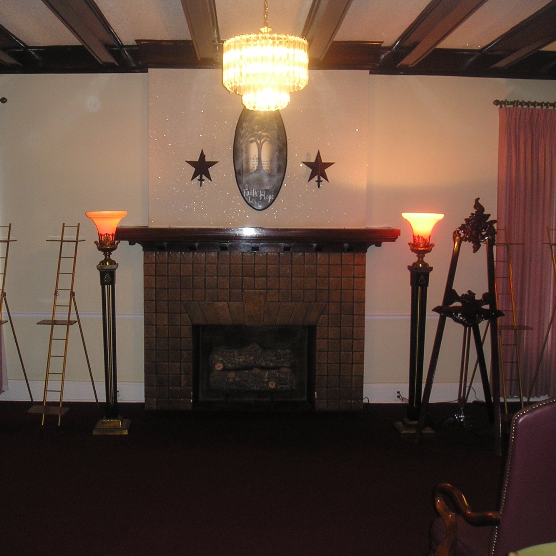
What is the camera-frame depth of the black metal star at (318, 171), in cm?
444.5
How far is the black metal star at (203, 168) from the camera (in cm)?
443.0
